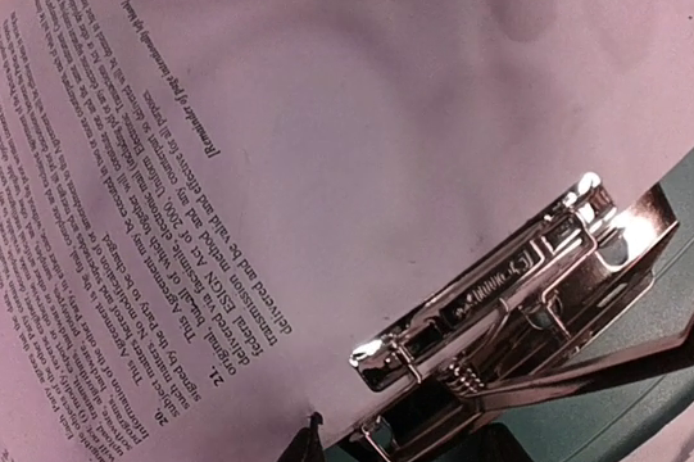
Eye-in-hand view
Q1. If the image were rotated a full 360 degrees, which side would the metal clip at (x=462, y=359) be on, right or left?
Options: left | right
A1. right

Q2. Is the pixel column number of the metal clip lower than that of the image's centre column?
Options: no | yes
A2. no

